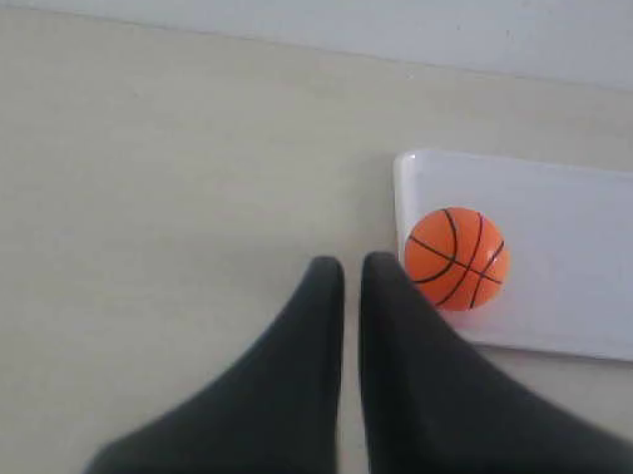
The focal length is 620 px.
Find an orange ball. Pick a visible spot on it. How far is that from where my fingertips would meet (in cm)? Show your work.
Where the fingertips would meet: at (360, 327), depth ≈ 12.0 cm
Orange ball: at (455, 257), depth ≈ 34.1 cm
Ahead = object depth - fingertip depth = 34.1 - 12.0 = 22.1 cm
Right of the fingertips ≈ 5.5 cm
Down from the fingertips ≈ 2.1 cm
Straight-line distance = √(ahead² + right² + down²) = √(22.1² + 5.5² + 2.1²) = 22.9 cm
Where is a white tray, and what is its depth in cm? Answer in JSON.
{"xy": [604, 255], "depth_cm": 44.0}
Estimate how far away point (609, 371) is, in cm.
35.1
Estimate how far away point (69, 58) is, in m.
0.605
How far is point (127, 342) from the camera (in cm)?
33.0
